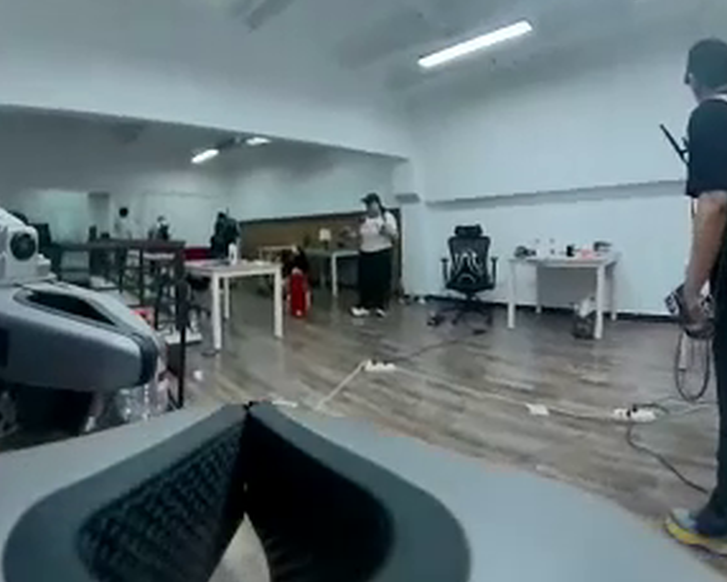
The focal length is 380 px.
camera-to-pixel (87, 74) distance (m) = 2.04
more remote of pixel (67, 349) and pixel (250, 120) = pixel (250, 120)
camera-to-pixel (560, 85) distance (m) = 3.67
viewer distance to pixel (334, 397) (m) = 2.28
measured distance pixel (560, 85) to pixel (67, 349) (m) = 4.70
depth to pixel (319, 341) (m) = 3.35
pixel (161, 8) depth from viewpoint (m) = 2.28
